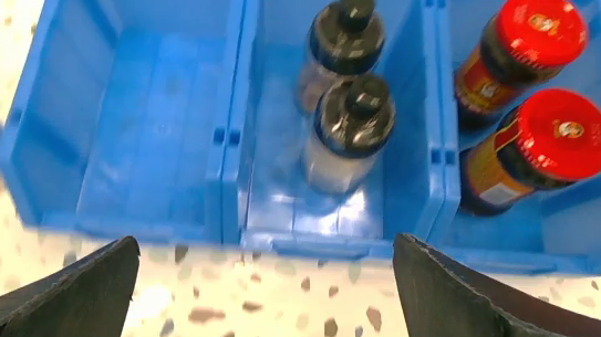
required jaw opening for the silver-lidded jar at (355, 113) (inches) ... 2.1
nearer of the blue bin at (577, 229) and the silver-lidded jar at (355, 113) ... silver-lidded jar
